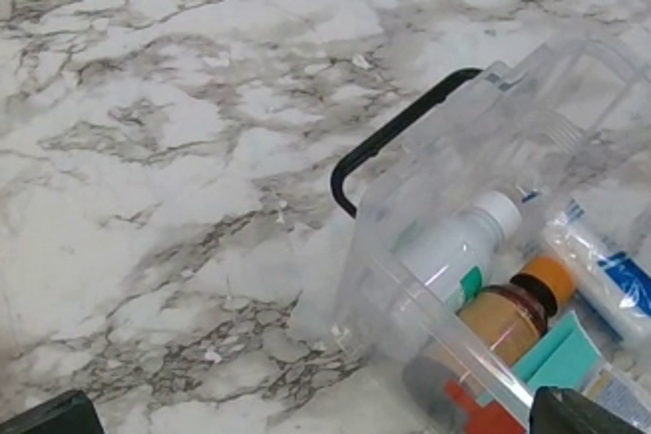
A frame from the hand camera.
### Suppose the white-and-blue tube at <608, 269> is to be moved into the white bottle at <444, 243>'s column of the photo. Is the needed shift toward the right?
no

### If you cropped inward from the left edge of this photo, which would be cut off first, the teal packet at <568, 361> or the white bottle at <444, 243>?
the white bottle

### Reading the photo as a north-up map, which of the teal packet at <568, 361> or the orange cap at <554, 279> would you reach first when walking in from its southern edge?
the teal packet

